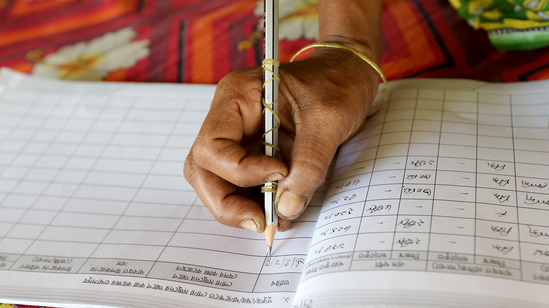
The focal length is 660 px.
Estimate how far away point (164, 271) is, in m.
0.394
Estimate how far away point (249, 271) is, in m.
0.392
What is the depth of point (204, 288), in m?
0.383
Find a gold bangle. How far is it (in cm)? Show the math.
Pixel: (355, 53)
Endpoints: (307, 44), (385, 76)
Span in pixels = √((385 - 307)² + (76 - 44)²) = 84 px
Actual span ≈ 5.8 cm
Depth = focal length · actual span / span in pixels = 660 · 5.8 / 84 = 45.6 cm
